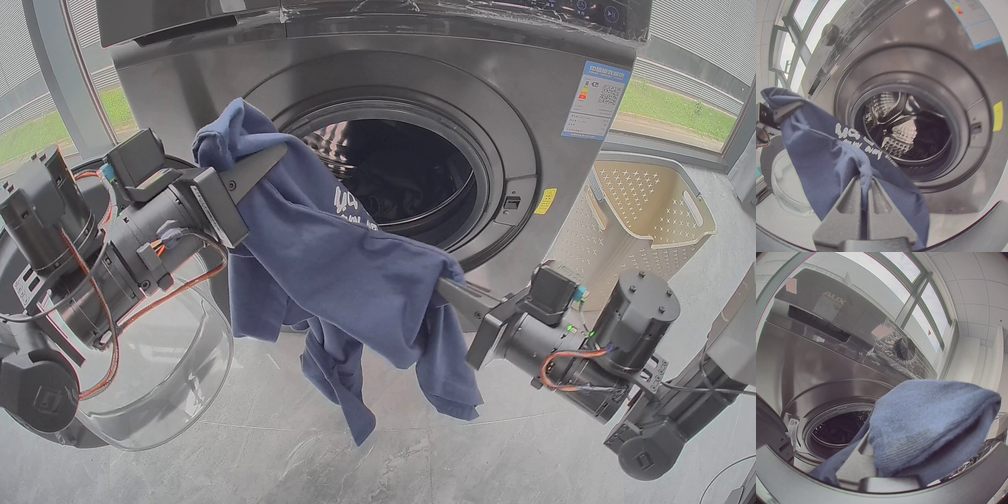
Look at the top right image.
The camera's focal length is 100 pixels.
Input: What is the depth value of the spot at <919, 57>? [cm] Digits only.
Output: 14.6
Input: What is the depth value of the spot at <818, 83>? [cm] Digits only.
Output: 26.5
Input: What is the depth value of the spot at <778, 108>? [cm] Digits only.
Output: 12.7
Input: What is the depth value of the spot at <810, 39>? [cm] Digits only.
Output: 91.4
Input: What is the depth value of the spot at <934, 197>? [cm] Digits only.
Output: 31.1
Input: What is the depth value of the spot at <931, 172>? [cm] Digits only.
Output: 28.7
